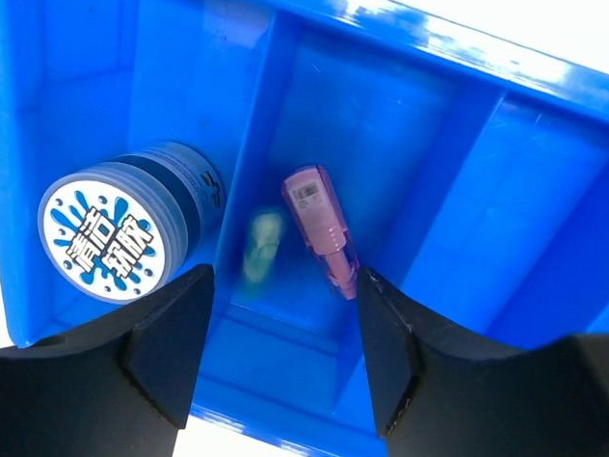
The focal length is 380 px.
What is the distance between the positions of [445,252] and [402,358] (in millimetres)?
152

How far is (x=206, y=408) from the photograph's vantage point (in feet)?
0.62

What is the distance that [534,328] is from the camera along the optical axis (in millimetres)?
206

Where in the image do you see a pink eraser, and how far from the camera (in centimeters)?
(322,228), 20.9 centimeters

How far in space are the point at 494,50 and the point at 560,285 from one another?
0.14 m

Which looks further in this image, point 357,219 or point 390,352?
point 357,219

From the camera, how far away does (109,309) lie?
8.59 inches

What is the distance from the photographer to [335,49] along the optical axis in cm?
18.2

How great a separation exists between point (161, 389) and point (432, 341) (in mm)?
67

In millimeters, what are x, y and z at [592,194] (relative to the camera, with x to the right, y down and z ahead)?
(145, -17, 192)

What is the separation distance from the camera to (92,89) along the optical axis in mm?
174

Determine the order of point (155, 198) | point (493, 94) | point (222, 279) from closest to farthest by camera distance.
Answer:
1. point (493, 94)
2. point (155, 198)
3. point (222, 279)

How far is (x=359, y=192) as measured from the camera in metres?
0.21

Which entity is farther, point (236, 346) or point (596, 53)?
point (236, 346)

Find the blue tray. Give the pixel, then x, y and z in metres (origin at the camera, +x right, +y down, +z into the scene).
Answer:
[536,190], at (0.121, -0.020, 0.198)

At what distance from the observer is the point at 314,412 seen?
0.672 feet

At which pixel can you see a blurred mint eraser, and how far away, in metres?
[264, 246], 0.220 metres

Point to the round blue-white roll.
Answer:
(112,232)

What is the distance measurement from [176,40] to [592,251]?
23.1 centimetres

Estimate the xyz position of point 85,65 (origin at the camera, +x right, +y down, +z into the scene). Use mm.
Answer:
(-97, -72, 164)

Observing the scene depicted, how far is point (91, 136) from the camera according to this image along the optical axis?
7.28 inches
